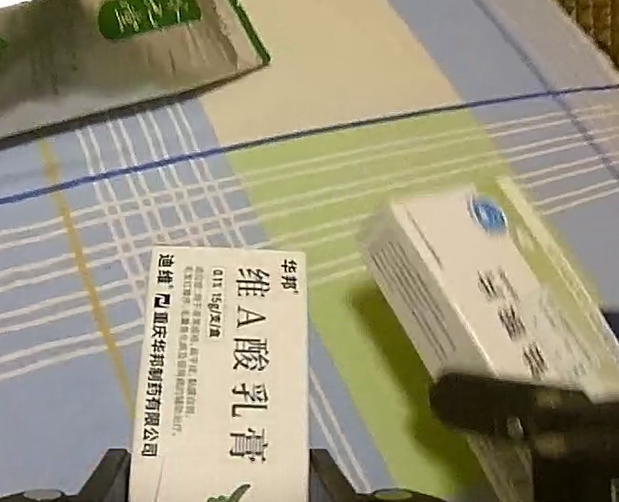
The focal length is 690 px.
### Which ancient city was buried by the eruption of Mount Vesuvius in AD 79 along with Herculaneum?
Pompeii

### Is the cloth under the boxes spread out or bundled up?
Spread out

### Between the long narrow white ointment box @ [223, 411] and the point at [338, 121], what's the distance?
Straight-line distance, the long narrow white ointment box @ [223, 411] to the point at [338, 121]: 22.1 centimeters.

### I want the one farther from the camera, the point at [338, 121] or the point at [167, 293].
Measured from the camera, the farther of the point at [338, 121] and the point at [167, 293] is the point at [338, 121].

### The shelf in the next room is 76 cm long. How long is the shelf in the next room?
The shelf in the next room is 76 cm long.

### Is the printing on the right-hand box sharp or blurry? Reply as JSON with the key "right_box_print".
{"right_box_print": "blurry"}

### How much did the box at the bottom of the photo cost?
Can't tell from the photo

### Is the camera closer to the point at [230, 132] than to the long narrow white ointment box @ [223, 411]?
nope

